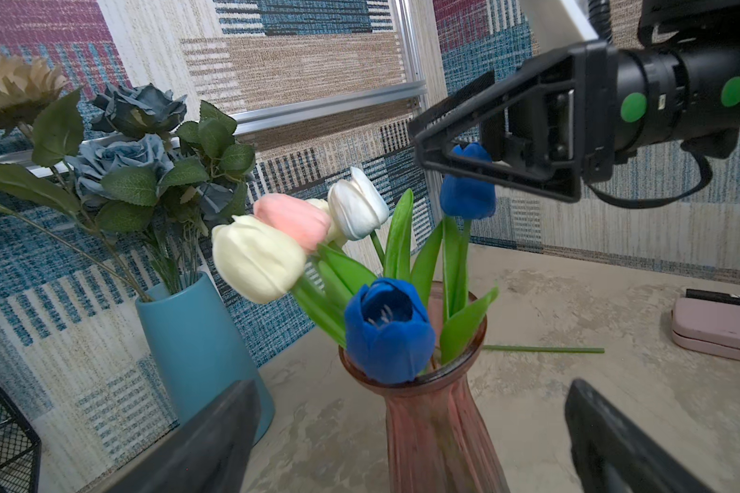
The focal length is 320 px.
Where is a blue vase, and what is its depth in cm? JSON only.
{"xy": [197, 347], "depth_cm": 36.1}
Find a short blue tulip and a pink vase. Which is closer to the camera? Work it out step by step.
Short blue tulip: at (386, 320), depth ≈ 10.9 cm
Pink vase: at (443, 462), depth ≈ 20.7 cm
Depths: 10.9 < 20.7
Answer: short blue tulip
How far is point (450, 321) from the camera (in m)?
0.20
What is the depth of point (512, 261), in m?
0.69
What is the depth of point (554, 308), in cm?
52.5
